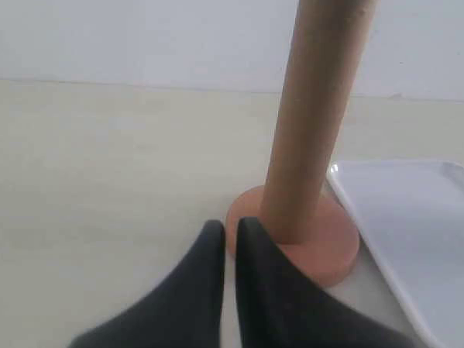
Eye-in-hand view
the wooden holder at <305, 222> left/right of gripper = right
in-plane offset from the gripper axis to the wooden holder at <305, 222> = right: 6.5 cm / down: 9.8 cm
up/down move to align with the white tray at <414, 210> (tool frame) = down: 13.5 cm
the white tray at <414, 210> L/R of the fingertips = right
